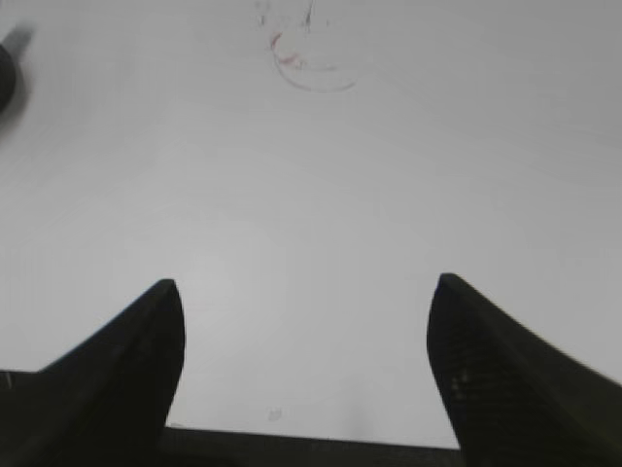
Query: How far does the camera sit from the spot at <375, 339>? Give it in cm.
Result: 29.6 cm
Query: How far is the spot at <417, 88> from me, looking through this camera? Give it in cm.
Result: 37.0 cm
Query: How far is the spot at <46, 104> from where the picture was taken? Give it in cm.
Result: 36.8 cm
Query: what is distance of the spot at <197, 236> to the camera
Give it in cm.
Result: 32.4 cm
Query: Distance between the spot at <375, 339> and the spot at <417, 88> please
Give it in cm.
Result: 19.5 cm
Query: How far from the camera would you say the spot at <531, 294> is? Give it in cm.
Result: 30.6 cm
